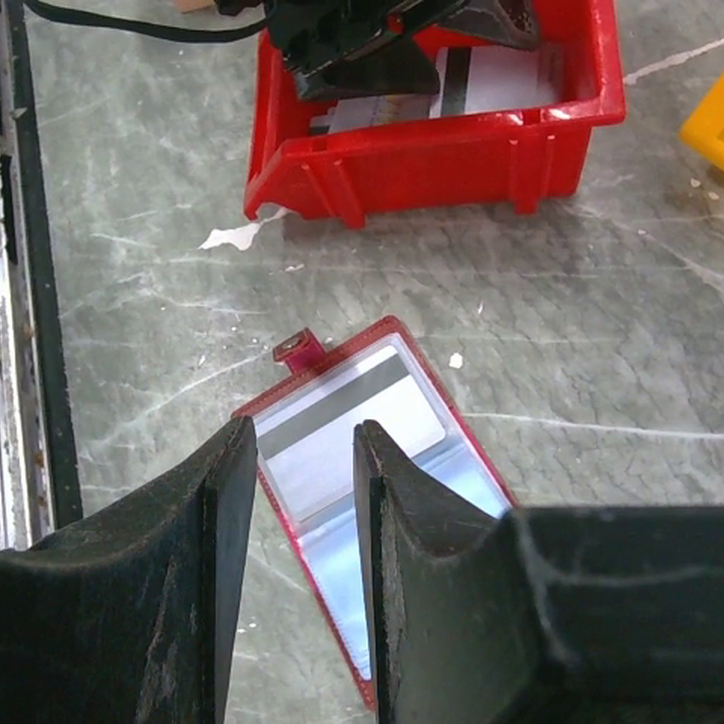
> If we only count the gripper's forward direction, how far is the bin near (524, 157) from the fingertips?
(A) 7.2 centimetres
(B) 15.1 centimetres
(B)
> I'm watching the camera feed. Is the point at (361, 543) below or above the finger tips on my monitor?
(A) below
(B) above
(A)
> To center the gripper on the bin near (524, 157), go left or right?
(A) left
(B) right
(B)
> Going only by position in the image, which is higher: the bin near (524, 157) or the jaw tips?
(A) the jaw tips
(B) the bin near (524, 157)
(B)
